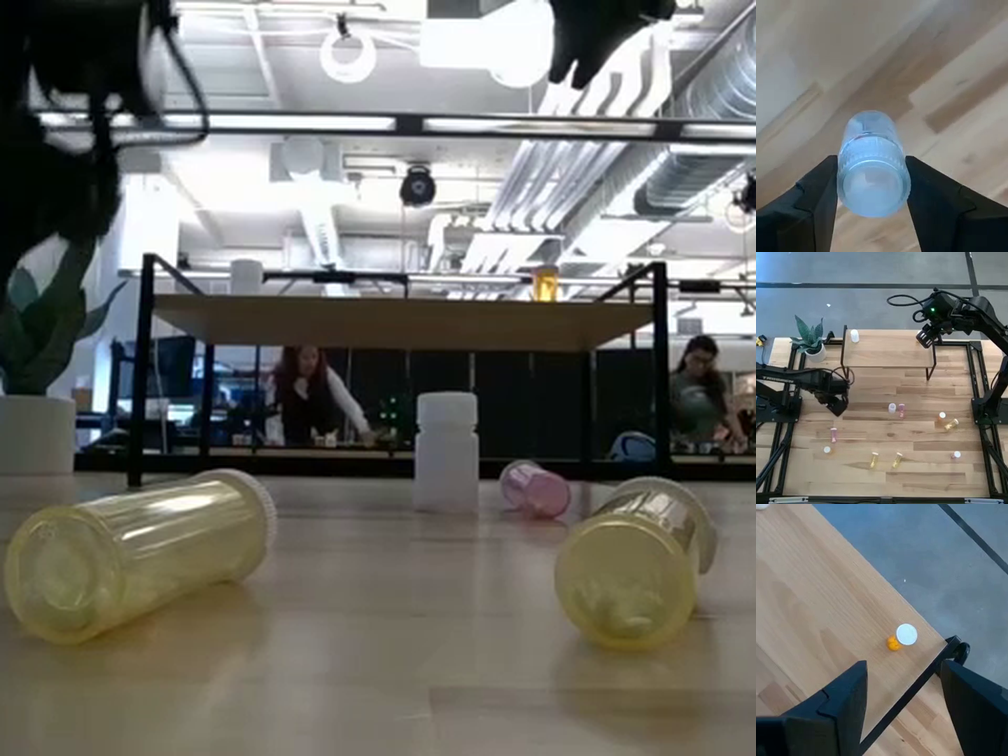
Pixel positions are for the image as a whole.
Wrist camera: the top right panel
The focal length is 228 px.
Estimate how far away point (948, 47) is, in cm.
16.9
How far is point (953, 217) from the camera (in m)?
0.062
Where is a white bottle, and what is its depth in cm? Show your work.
Location: (869, 157)
Edge pixels: (838, 163), (905, 163)
Apparent span = 905 - 838 = 67 px
Physical span ~ 2.8 cm
Depth = focal length * physical span / apparent span = 228 * 2.8 / 67 = 9.5 cm
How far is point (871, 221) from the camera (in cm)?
22.0
